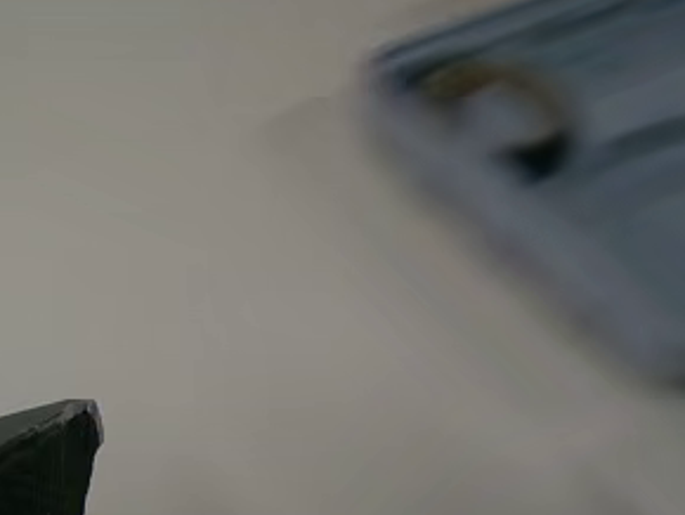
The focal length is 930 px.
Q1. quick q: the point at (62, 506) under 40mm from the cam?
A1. no

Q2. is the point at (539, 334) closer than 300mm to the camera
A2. yes

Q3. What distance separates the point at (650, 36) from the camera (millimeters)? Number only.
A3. 268

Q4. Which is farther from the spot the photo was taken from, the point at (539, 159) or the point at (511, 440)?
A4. point at (539, 159)

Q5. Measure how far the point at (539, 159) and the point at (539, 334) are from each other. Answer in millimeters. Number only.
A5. 50

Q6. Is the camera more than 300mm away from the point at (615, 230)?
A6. no

